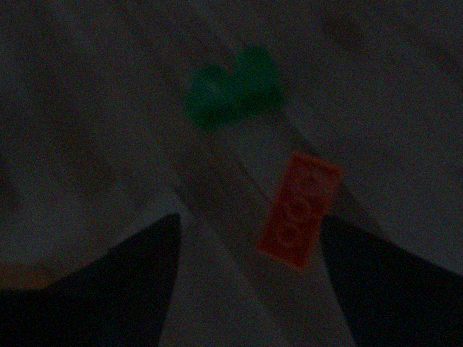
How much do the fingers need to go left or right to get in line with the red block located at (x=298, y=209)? 3.1 cm to the right
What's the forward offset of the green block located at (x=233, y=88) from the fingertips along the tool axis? 10.7 cm
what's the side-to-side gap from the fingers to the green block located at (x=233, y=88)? 0.7 cm to the left
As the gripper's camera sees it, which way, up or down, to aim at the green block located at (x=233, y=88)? up
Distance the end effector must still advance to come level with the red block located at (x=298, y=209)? 7.1 cm
